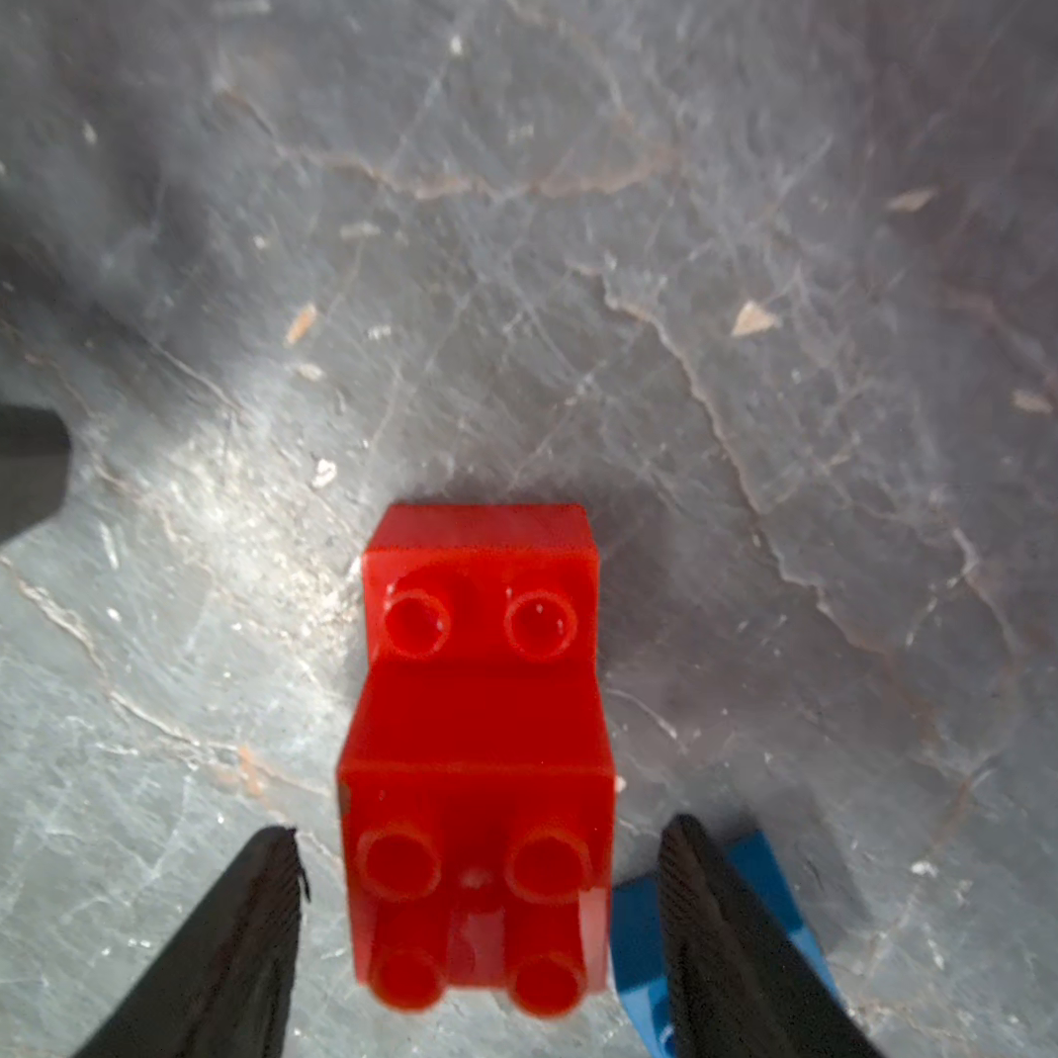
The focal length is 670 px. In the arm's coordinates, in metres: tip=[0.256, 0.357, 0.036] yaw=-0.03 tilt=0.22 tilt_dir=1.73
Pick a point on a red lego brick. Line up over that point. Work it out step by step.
Red lego brick: pixel (476, 757)
Where the gripper would land: (474, 883)
Error right in the picture ≈ 0.000 m
Error up in the picture ≈ 0.023 m
Picture right, in the arm's axes = (cos(yaw), sin(yaw)) = (cos(-0.03), sin(-0.03)) = (1.000, -0.030)
Picture up, in the arm's axes = (-sin(yaw), cos(yaw)) = (0.030, 1.000)
Move = error right × picture right + error up × picture up = 0.000 × (1.000, -0.030) + 0.023 × (0.030, 1.000) = (0.001, 0.023) m
Goal = tip + move = (0.256, 0.357) + (0.001, 0.023) = (0.257, 0.380) m
Distance to move = √(0.001² + 0.023²) = 0.023 m
Lined up before the move (within 0.02 m)? 0.023 ≥ 0.02, so no
